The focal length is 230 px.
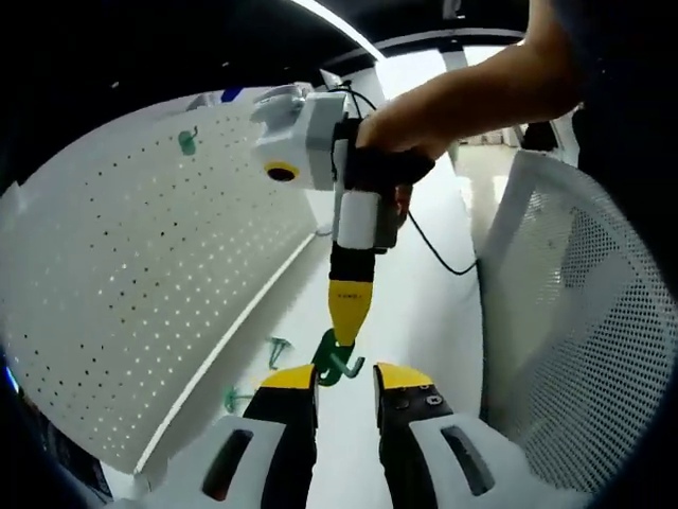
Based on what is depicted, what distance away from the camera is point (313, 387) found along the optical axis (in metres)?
0.085

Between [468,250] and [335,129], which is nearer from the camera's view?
[335,129]

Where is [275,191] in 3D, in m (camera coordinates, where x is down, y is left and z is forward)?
(-0.145, 0.143, 0.453)

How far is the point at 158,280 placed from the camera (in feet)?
0.775

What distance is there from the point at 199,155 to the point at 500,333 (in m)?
0.483

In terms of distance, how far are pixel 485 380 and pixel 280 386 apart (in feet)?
0.670

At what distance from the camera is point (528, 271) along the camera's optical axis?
0.166 metres

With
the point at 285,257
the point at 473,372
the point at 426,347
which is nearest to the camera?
the point at 473,372

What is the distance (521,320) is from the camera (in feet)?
0.515

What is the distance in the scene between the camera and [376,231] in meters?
0.125

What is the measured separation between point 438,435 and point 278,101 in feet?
0.643

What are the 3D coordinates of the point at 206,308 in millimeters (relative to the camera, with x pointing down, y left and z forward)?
(77, 217, 305)

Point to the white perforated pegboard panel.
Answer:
(148, 286)

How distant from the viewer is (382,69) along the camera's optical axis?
148.23 inches

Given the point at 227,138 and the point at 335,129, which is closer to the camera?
the point at 335,129

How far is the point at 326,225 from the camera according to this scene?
1.944 ft

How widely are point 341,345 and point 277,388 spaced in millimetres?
66

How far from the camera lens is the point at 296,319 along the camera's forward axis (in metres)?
0.329
